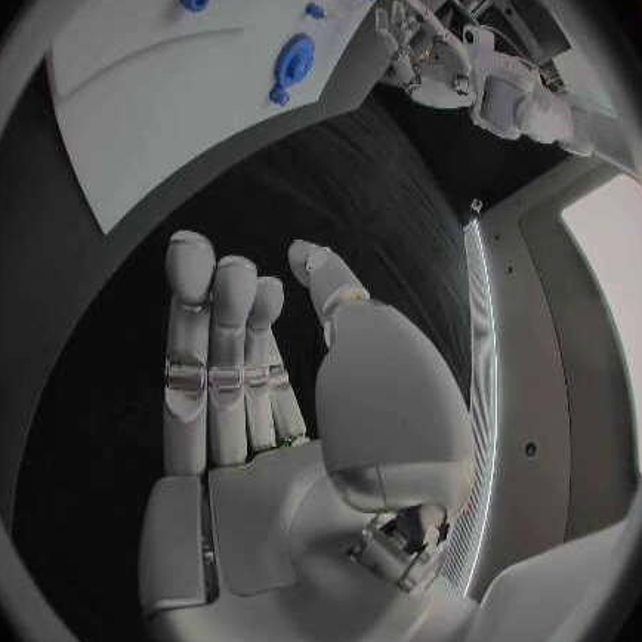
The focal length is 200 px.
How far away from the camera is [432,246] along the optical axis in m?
1.516

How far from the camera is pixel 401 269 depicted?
3.710 feet

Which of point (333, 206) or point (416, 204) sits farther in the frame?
point (416, 204)

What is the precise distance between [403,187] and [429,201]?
1.823ft

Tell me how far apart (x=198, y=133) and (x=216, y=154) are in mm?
51

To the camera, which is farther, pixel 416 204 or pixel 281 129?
pixel 416 204

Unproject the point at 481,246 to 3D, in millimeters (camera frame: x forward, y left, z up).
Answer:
(2050, -2091, 784)

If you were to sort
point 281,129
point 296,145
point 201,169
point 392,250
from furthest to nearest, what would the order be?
1. point 392,250
2. point 296,145
3. point 281,129
4. point 201,169

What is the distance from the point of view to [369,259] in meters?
0.977

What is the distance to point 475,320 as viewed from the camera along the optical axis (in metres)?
1.776

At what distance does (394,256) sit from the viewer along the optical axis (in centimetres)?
111.8

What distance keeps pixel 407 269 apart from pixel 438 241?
0.802 meters

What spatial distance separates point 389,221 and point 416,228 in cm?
37.6

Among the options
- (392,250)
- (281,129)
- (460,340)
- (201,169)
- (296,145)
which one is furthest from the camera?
(460,340)

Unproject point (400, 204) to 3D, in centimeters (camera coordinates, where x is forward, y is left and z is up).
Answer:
(133.3, -59.5, 69.3)

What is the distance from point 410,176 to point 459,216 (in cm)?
145.0

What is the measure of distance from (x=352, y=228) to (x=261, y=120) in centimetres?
79.5

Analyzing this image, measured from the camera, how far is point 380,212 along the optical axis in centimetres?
114.8

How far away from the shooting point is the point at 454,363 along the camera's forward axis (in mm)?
1334

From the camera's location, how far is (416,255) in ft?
4.233

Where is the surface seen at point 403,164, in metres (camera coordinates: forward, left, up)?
(1.607, -0.798, 1.196)

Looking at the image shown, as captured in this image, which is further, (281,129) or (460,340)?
(460,340)

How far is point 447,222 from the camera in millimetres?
1996
